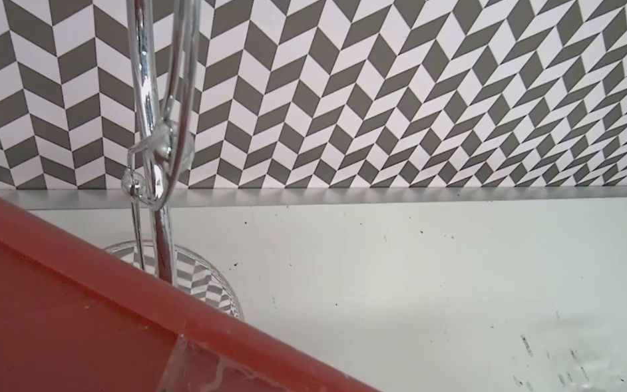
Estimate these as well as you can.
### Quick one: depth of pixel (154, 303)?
11 centimetres

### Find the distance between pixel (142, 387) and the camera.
10 centimetres

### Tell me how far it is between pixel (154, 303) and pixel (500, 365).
43 centimetres

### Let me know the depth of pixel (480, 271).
52 centimetres

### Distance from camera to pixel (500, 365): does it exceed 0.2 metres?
yep

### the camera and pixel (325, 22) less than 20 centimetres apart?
nope

